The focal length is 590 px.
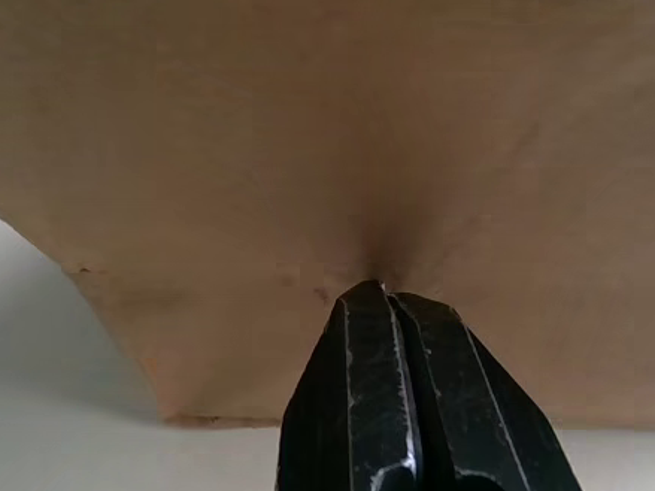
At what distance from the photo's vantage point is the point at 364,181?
0.264 ft

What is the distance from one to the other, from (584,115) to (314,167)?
34 mm

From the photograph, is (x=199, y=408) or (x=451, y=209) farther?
(x=199, y=408)

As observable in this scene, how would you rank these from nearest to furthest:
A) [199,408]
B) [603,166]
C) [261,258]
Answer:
[603,166] → [261,258] → [199,408]

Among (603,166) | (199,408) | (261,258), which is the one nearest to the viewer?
(603,166)

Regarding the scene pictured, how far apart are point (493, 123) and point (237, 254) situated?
0.157 feet

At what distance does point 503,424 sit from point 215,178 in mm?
48

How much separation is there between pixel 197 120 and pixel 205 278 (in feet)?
0.132

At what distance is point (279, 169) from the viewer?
0.079 metres

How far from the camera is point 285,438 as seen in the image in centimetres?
6.4

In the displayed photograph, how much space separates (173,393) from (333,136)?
8.5cm

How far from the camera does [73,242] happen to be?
0.095 meters

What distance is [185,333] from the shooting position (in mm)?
119

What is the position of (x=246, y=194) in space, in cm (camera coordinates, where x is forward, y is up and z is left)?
(8.4, 0.7, 1.1)

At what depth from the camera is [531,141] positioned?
0.070m

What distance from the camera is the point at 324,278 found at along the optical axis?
10.3 centimetres

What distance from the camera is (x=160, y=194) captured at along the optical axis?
3.28 inches

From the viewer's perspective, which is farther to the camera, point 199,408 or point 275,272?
point 199,408

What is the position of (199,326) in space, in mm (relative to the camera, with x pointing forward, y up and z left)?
(117, -16, 25)

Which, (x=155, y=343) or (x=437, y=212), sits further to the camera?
(x=155, y=343)

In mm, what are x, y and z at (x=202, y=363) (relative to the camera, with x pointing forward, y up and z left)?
(126, -25, 27)

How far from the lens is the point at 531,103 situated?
0.213ft

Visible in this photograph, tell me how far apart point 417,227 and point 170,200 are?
0.119 ft
